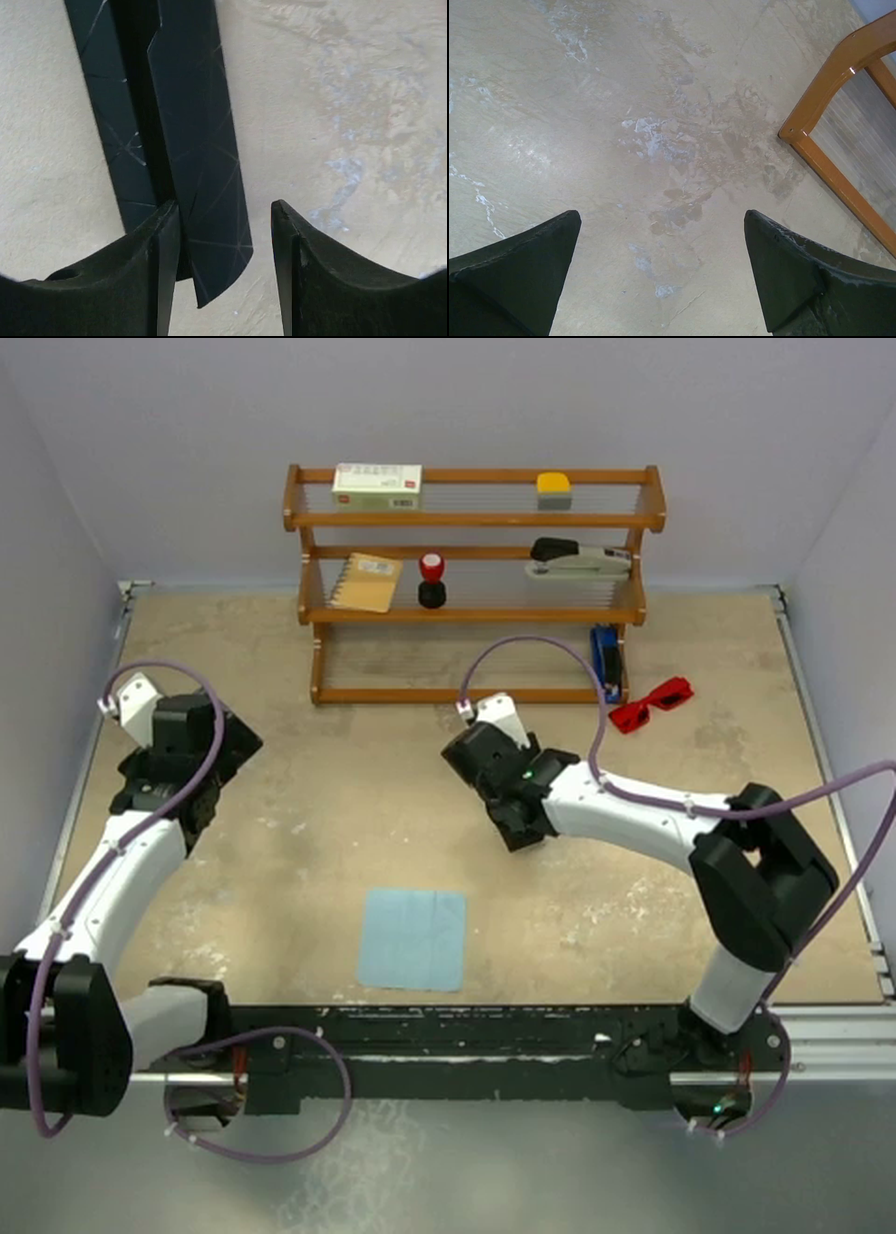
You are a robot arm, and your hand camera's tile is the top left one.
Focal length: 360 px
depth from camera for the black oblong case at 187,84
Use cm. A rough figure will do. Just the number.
16
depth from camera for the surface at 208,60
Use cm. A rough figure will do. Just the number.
17
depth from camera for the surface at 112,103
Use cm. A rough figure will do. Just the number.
15
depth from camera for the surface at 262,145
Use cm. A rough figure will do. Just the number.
22
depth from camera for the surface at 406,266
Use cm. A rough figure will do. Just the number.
28
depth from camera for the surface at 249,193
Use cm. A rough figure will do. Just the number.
22
